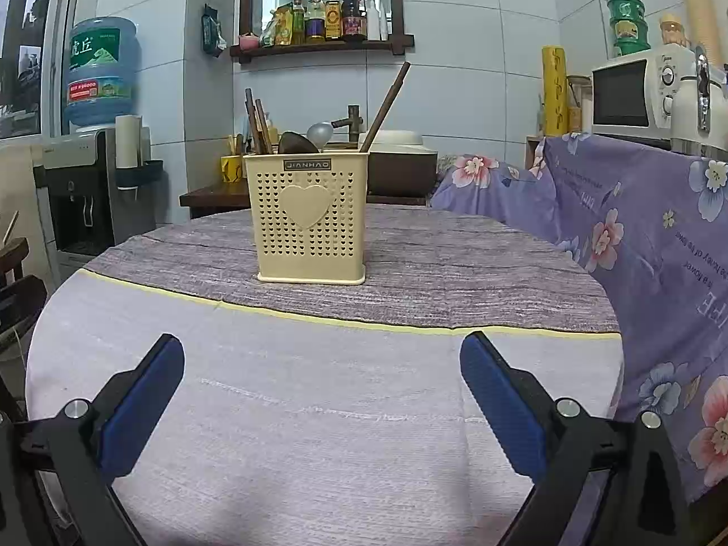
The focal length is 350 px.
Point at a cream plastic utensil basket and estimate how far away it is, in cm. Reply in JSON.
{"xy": [307, 200], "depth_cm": 39.1}
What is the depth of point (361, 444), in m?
0.184
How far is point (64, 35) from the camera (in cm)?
91.9
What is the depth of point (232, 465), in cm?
16.7
